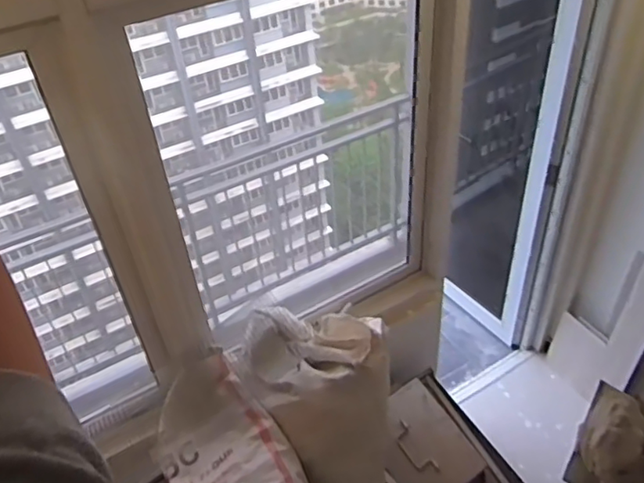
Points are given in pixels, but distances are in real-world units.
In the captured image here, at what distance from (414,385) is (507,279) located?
1150 millimetres

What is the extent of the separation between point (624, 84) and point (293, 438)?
1.57m

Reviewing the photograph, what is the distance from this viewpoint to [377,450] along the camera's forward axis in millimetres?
1573

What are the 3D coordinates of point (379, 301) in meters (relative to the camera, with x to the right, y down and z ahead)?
(0.188, 0.197, 1.914)

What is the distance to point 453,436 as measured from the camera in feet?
5.43

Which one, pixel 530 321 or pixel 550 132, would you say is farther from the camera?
pixel 530 321

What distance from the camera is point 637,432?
0.55 m

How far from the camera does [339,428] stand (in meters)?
1.54

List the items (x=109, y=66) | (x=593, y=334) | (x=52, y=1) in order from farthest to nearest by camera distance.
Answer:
1. (x=593, y=334)
2. (x=109, y=66)
3. (x=52, y=1)

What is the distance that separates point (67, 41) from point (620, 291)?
86.40 inches

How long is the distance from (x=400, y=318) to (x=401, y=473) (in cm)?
52.2

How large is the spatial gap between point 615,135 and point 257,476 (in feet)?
5.37

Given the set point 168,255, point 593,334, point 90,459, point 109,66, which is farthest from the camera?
point 593,334

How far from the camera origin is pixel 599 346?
237.8 cm

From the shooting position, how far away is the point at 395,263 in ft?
6.65

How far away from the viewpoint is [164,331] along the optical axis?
1.51 meters

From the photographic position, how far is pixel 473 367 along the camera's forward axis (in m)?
2.81

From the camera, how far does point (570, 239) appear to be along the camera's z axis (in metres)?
2.36

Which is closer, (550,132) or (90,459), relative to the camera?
(90,459)

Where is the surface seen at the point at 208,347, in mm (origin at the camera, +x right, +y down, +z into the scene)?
(-313, 289, 1597)

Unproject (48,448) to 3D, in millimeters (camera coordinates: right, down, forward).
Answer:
(-90, 68, 192)

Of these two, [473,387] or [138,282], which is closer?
[138,282]

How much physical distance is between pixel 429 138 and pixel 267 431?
937 millimetres
